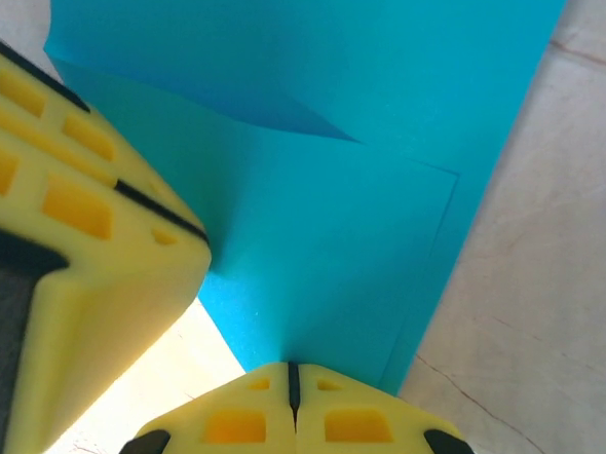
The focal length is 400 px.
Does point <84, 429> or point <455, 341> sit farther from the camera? Point <84, 429>, I'd say.
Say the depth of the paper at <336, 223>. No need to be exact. About 3 inches.
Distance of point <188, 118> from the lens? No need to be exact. Around 3 inches.
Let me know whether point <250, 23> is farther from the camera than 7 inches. Nope
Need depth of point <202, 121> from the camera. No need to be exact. 3 inches from the camera.
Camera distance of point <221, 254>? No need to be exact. Point <221, 254> sits about 3 inches away.
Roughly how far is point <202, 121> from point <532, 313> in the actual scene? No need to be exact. It's about 3 inches.
